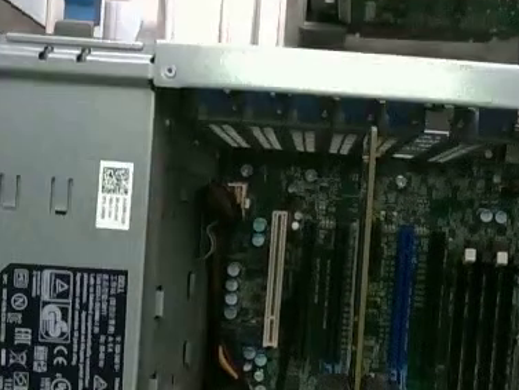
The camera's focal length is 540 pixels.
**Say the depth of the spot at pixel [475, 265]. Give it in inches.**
It's roughly 13.3 in from the lens.

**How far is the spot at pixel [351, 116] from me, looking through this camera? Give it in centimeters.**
It's roughly 24.2 cm from the lens.

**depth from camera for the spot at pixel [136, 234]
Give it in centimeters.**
Roughly 21.5 cm.

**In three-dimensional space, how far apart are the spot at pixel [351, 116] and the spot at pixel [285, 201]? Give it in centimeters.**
Roughly 12.3 cm in a straight line.

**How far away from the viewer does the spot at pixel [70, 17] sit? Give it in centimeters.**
I'd estimate 22.5 cm.

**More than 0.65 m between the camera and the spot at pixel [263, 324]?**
Nope.

